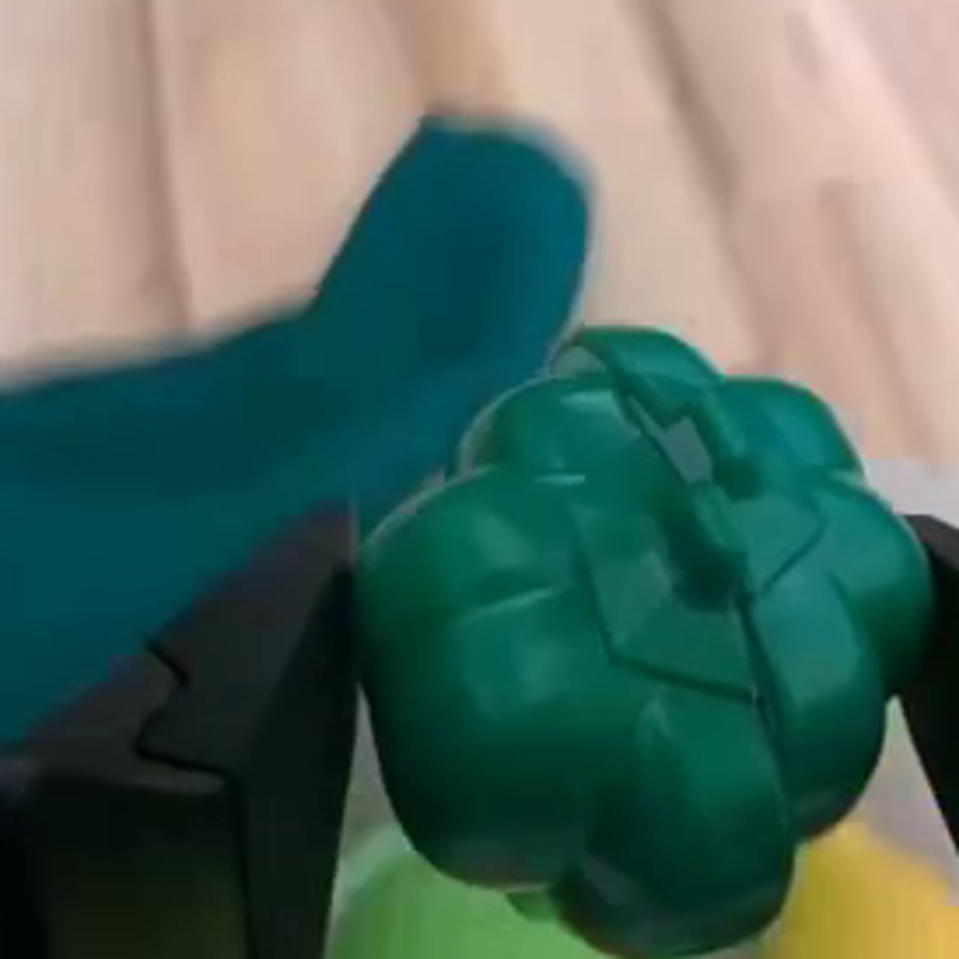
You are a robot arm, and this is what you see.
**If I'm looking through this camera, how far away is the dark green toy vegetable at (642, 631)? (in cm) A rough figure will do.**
8 cm.

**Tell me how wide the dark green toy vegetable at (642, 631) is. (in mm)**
41 mm.

